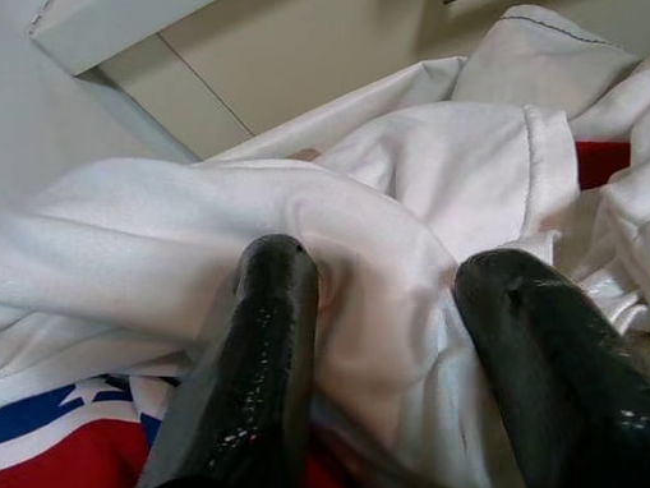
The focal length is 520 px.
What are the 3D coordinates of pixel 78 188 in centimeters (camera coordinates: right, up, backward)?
(-5.8, 1.3, -12.3)

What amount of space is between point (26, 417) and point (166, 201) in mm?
55

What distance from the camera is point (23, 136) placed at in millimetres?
325

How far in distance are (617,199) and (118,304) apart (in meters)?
0.11

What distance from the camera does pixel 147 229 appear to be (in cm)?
12.1

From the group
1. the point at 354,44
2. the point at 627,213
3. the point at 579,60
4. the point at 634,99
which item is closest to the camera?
the point at 627,213

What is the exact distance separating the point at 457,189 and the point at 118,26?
26.9 centimetres

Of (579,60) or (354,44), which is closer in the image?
(579,60)

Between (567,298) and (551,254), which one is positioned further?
(551,254)

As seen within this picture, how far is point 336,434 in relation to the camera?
10.0 cm

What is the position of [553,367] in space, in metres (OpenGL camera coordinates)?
(0.030, -0.016, -0.065)

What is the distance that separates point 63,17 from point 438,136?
0.26 metres

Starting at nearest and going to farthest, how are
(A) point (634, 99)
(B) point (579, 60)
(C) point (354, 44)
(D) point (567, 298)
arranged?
(D) point (567, 298)
(A) point (634, 99)
(B) point (579, 60)
(C) point (354, 44)

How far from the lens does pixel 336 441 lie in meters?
0.10

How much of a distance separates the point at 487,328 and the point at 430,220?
2.32 inches

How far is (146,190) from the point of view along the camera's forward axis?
0.400ft

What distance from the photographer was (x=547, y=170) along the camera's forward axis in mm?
146

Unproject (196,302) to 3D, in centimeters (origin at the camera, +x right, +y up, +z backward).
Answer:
(-2.8, -1.3, -11.3)

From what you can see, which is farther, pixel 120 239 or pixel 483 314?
pixel 120 239

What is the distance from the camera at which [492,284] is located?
8.6cm

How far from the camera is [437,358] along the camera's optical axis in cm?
9.2

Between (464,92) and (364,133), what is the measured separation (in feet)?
0.25

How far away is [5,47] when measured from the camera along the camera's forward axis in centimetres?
32.5
